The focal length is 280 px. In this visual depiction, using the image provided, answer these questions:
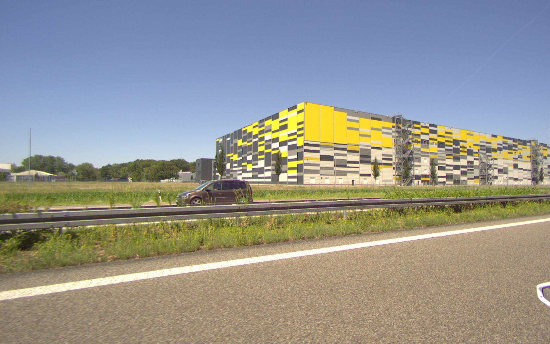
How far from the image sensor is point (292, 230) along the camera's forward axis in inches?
276

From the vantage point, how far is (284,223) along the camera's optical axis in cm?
813

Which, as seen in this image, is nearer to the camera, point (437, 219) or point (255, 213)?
point (255, 213)

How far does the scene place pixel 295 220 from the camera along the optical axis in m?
8.61

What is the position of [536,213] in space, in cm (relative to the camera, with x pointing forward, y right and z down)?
(1232, 1135, 164)

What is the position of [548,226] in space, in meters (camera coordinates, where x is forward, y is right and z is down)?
(9.06, 8.70, 1.60)

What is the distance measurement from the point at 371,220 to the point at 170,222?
6402 mm

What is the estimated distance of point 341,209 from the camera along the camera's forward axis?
32.6 ft

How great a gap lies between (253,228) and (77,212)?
3679 mm

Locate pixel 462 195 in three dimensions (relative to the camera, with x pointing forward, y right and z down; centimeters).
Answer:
(1294, 852, 93)

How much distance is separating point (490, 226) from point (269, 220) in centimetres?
690

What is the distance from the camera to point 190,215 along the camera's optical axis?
700 cm

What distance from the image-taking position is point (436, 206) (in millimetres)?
12346

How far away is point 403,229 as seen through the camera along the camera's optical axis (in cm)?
805

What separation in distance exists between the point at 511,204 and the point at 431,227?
8.20m

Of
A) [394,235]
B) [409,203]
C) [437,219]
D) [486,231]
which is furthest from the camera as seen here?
[409,203]

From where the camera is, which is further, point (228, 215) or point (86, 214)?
point (228, 215)

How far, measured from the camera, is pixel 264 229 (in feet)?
22.1

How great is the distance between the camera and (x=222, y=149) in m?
63.9

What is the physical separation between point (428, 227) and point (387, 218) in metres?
1.23

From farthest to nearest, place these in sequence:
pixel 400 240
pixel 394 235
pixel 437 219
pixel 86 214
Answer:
1. pixel 437 219
2. pixel 394 235
3. pixel 400 240
4. pixel 86 214

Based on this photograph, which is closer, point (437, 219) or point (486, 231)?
point (486, 231)

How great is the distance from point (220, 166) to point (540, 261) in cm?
6050
